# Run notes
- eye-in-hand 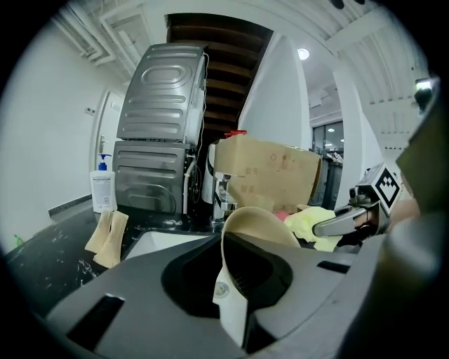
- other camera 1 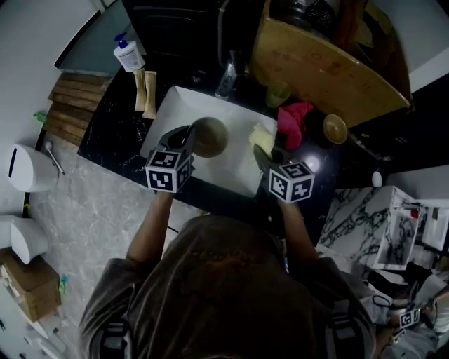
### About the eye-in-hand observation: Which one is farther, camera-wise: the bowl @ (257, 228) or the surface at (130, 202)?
Farther: the surface at (130, 202)

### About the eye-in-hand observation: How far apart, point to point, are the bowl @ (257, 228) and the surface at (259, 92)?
The distance is about 1833mm.

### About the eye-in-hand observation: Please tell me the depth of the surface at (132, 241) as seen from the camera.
Close to 193mm.

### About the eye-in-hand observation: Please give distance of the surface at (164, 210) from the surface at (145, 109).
They're about 642mm apart.

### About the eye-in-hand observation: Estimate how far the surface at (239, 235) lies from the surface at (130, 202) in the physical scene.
roughly 784mm

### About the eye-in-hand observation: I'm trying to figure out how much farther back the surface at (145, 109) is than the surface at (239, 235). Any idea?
The gap is 400mm.

